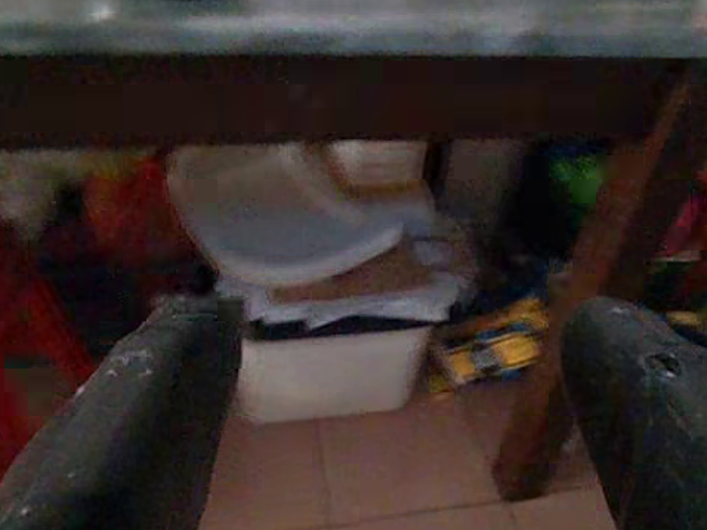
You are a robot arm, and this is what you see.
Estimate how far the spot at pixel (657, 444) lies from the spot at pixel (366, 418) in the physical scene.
About 96.6 centimetres
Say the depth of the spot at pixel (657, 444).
About 6.9 centimetres
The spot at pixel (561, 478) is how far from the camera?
About 93.0 centimetres
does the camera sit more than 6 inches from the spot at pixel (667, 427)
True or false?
False
